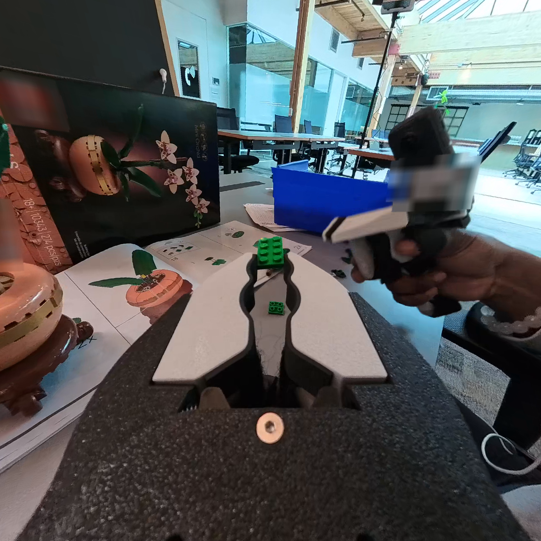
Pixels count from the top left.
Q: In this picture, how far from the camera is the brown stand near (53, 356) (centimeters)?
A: 15.1 centimetres.
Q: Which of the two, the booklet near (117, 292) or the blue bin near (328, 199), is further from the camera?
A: The blue bin.
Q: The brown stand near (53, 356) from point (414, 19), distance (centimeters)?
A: 763.9 centimetres.
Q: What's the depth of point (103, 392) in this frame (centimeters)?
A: 6.1 centimetres.
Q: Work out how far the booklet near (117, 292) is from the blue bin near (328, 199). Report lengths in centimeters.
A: 32.9 centimetres.
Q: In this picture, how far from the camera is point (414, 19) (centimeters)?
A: 471.1 centimetres.
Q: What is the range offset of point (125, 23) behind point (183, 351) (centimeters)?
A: 25.8 centimetres.
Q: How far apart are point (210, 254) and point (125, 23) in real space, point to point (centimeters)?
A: 35.6 centimetres.
